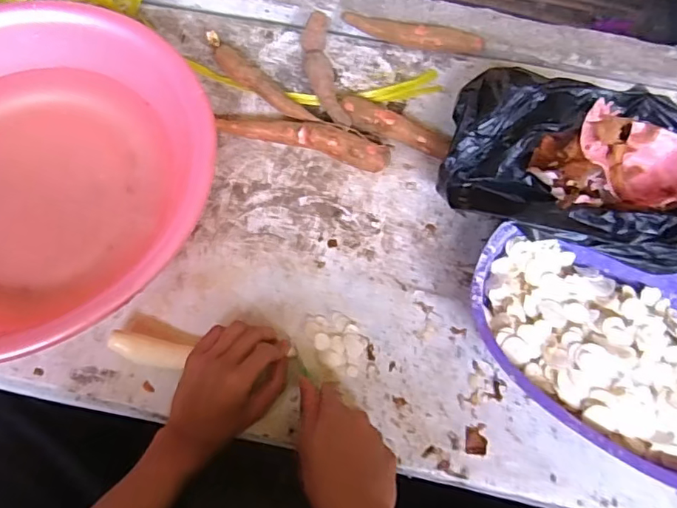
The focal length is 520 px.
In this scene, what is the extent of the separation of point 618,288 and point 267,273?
14.89 inches

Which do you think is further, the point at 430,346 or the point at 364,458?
the point at 430,346

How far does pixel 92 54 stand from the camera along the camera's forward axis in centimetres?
58.2

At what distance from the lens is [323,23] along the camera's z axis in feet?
2.296

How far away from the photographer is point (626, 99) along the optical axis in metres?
0.587

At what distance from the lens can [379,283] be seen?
2.003ft

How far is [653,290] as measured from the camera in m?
0.618

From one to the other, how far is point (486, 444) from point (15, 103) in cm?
65.6

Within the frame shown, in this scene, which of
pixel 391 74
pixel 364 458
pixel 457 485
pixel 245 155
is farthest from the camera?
pixel 391 74

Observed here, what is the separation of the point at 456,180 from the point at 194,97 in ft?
1.007

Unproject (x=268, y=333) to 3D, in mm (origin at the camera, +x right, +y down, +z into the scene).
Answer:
(-74, 79, 536)

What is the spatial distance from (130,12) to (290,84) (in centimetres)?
27.0

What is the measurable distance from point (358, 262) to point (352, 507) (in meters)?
0.260

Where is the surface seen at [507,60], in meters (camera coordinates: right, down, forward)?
(0.244, -0.288, 0.779)

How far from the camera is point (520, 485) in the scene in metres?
0.565

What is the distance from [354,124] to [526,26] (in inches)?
12.61

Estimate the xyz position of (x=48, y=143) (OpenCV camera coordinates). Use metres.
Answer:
(-0.361, -0.136, 0.588)

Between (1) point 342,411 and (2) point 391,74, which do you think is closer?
(1) point 342,411

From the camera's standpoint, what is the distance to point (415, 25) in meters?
0.732

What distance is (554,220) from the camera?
577mm

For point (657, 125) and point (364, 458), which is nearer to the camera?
point (364, 458)

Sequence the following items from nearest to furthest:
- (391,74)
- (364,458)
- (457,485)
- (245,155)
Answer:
1. (364,458)
2. (457,485)
3. (245,155)
4. (391,74)

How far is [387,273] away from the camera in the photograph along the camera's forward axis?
61.8 cm
